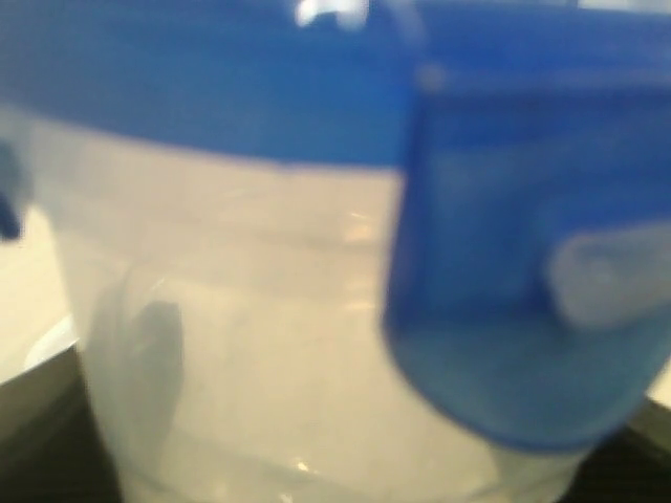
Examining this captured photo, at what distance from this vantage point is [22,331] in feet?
0.96

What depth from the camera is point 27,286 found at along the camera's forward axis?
1.079ft

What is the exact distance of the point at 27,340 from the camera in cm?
28.7

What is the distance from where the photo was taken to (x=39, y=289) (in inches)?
12.88
